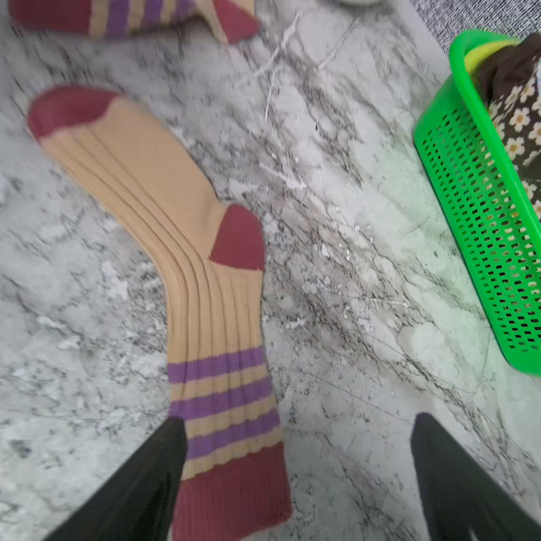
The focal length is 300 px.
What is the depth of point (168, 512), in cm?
8.3
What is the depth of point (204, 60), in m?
0.278
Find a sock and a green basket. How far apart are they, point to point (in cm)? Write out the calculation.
Sock: pixel (238, 25), depth: about 28.2 cm
Green basket: pixel (538, 323), depth: about 29.4 cm
Offset across the image: about 39.1 cm
Depth offset = 29.4 - 28.2 = 1.2 cm
Total distance = sqrt(offset across the image^2 + depth offset^2) = sqrt(39.1^2 + 1.2^2) = 39.1 cm
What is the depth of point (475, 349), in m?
0.333
